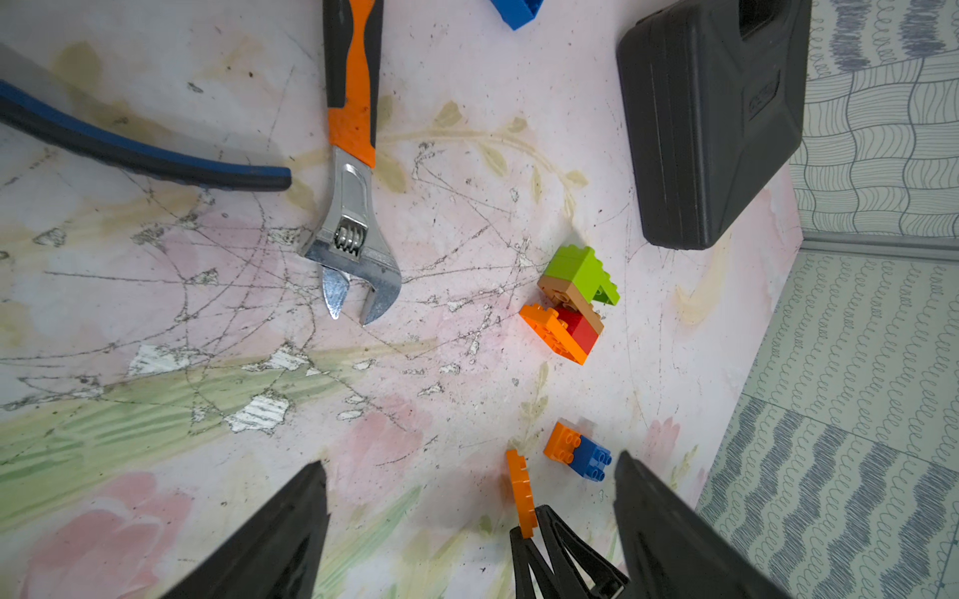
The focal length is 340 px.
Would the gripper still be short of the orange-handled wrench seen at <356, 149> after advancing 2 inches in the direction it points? yep
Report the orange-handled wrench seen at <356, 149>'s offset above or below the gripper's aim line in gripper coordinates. 2.8 inches up
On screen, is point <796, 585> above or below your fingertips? below
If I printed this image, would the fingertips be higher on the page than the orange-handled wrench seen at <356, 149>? nope
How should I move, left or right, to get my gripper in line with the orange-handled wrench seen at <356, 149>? left
